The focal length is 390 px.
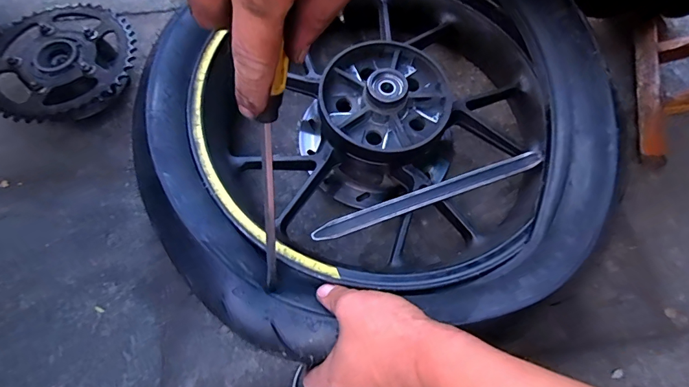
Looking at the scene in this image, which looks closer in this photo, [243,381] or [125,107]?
[243,381]

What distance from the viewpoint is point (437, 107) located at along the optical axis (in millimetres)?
476

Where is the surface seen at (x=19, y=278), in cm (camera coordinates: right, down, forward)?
(-41.4, 10.8, 49.5)

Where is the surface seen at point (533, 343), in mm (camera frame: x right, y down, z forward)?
(230, 184, 475)

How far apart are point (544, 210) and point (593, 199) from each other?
0.141 ft

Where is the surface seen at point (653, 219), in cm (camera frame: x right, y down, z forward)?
(42.7, 3.6, 53.7)

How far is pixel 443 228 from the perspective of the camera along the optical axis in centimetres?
52.0

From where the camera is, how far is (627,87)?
1.973 ft

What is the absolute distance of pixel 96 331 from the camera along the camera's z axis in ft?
1.536

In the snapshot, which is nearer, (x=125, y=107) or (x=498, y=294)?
(x=498, y=294)

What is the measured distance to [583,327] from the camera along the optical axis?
474mm

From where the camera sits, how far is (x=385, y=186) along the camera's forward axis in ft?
1.748

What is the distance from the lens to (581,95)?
1.395 feet

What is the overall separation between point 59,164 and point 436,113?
1.740 feet

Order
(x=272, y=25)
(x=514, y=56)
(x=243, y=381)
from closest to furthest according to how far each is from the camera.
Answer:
(x=272, y=25)
(x=243, y=381)
(x=514, y=56)

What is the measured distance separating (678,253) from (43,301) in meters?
0.819

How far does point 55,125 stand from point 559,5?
2.279 feet

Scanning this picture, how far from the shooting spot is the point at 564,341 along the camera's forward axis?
0.469 meters

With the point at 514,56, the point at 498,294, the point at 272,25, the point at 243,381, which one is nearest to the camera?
the point at 272,25

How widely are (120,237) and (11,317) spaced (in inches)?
5.94

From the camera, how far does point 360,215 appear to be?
17.38 inches

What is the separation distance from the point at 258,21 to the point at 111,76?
18.23 inches

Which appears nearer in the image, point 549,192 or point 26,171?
point 549,192
